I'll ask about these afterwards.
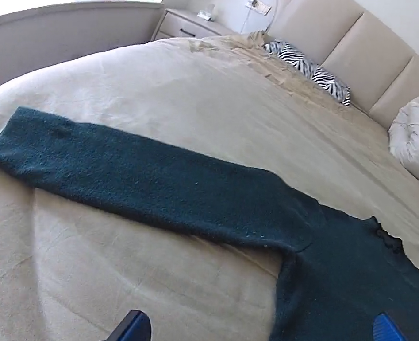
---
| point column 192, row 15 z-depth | 188.8 cm |
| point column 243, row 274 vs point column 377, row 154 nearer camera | Point column 243, row 274 |
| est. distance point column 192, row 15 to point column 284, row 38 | 72.1 cm |
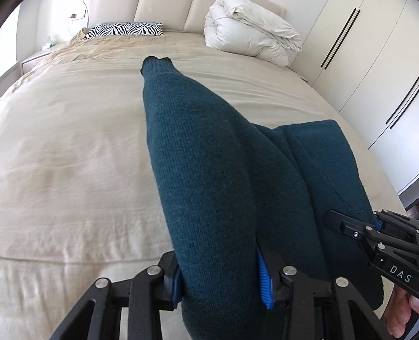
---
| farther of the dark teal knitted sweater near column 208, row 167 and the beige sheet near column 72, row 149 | The beige sheet |
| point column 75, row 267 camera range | 14.1 cm |
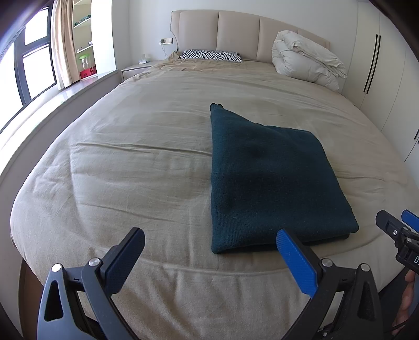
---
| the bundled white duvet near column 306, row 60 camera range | 83.3 cm |
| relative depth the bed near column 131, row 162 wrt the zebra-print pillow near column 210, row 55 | -94.8 cm |
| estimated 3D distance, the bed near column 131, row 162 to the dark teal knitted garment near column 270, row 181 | 23.4 cm |
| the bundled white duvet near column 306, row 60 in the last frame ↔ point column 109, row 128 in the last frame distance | 141.0 cm |
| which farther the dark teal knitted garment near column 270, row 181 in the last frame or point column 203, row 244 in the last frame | The dark teal knitted garment near column 270, row 181 in the last frame |
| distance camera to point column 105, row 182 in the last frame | 23.2 cm |
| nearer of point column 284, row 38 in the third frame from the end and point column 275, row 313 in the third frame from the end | Point column 275, row 313 in the third frame from the end |
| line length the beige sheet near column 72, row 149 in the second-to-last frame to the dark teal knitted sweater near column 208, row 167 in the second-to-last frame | 28.6 cm |
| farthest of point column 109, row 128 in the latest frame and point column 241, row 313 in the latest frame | Point column 109, row 128 in the latest frame |
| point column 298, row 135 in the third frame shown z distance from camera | 29.1 cm |
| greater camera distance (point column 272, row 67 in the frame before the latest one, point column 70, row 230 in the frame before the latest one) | Point column 272, row 67 in the frame before the latest one |
